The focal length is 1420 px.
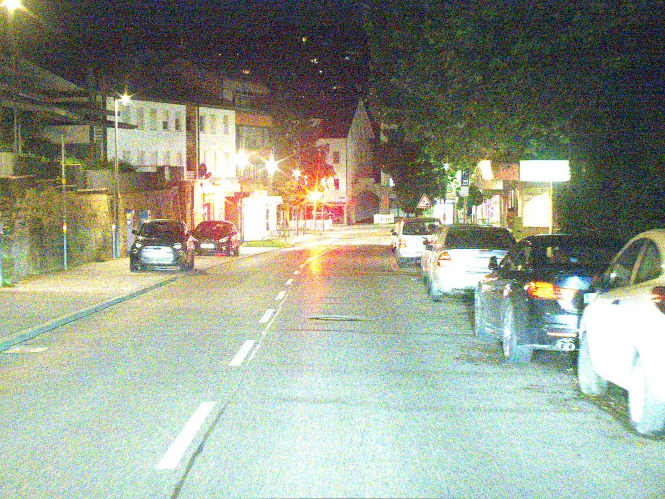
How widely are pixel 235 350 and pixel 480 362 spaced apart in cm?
315

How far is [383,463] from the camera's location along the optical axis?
911cm

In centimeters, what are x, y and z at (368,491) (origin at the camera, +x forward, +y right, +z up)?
(818, 21, -138)

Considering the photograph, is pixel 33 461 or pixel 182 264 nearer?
pixel 33 461

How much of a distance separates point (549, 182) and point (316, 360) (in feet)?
103

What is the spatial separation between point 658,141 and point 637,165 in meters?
0.66

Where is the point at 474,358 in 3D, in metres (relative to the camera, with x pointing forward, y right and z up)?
(16.15, 1.62, -1.23)

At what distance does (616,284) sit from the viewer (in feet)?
39.0

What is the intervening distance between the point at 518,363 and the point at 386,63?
92.6 feet

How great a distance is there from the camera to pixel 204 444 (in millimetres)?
9704

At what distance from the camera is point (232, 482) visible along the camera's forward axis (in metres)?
8.46

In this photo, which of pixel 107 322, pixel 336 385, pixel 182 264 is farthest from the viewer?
pixel 182 264

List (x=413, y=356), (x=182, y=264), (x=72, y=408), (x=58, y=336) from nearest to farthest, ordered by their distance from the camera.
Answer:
(x=72, y=408) → (x=413, y=356) → (x=58, y=336) → (x=182, y=264)

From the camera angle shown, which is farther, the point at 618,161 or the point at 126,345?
the point at 618,161

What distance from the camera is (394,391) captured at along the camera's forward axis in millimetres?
12841

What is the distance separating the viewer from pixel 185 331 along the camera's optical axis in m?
20.0

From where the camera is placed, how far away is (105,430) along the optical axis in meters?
10.6

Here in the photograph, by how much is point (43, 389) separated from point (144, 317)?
990 centimetres

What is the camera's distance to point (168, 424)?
1081 cm

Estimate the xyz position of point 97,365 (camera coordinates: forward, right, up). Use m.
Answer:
(15.67, -2.58, -1.27)

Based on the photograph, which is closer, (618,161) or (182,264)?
(618,161)

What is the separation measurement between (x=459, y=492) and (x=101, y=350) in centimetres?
1011

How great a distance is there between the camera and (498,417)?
1129cm
